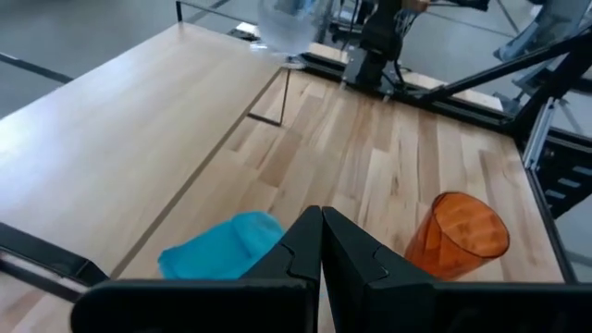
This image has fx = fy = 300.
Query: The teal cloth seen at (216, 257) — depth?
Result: 358 mm
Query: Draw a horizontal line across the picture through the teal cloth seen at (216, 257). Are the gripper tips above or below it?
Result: Above
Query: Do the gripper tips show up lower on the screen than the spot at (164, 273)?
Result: No
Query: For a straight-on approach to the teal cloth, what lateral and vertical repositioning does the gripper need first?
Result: Left 108 mm, down 166 mm
